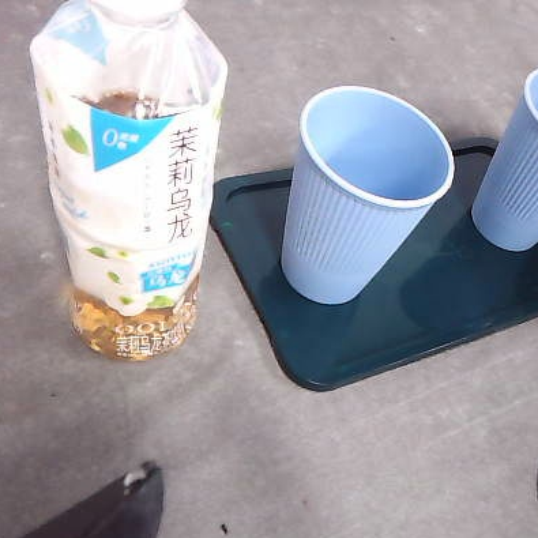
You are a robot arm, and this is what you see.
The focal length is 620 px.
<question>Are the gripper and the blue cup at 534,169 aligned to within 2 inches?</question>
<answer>No</answer>
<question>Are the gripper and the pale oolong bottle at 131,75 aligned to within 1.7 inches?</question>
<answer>No</answer>
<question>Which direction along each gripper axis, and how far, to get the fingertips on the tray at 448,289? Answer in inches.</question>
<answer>2.5 to the right; 2.0 down; 11.8 forward</answer>
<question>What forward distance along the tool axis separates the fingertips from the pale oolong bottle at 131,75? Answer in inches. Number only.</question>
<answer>4.3</answer>
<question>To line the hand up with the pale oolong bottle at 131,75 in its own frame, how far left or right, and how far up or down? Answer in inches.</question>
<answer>2.8 to the left; 3.0 up</answer>
